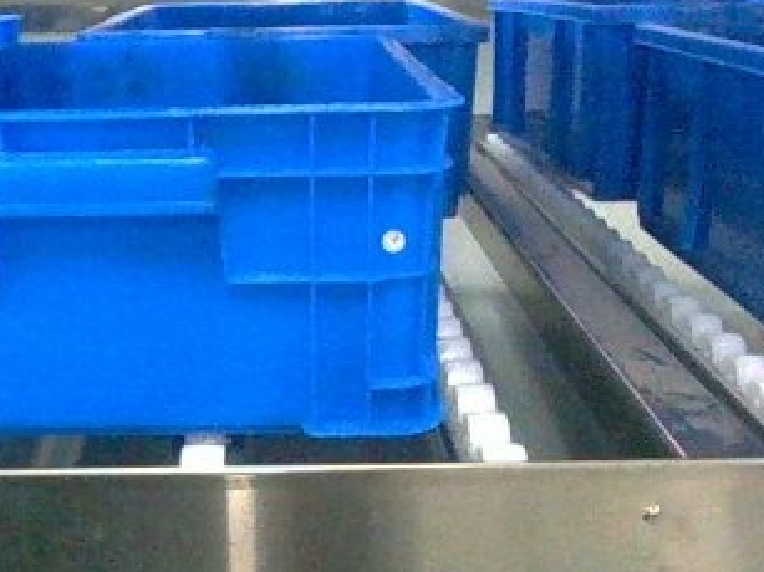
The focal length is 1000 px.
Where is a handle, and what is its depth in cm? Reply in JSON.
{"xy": [18, 182], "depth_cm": 42.6}
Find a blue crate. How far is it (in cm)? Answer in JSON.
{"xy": [150, 232], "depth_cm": 44.7}
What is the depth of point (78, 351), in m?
0.477
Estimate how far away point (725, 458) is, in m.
0.441
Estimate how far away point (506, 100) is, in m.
1.156
